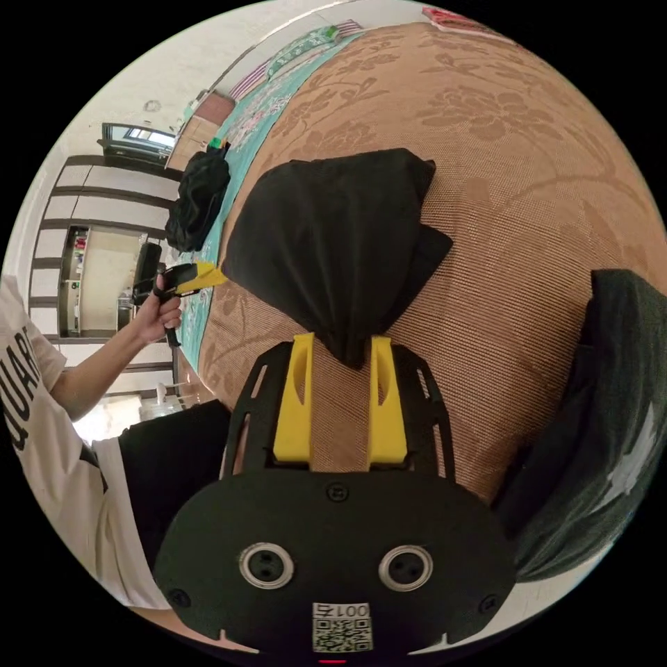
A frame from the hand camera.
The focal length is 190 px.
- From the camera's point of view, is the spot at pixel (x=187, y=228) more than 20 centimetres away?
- Yes.
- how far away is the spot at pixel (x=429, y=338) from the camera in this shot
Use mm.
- Approximately 143 millimetres.
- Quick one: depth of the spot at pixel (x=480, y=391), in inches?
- Approximately 4.7 inches.
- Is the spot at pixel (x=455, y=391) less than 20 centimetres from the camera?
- Yes.
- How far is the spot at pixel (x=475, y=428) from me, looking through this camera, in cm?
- Approximately 11.9 centimetres.
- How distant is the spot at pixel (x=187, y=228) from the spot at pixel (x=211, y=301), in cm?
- Approximately 26.2 centimetres.
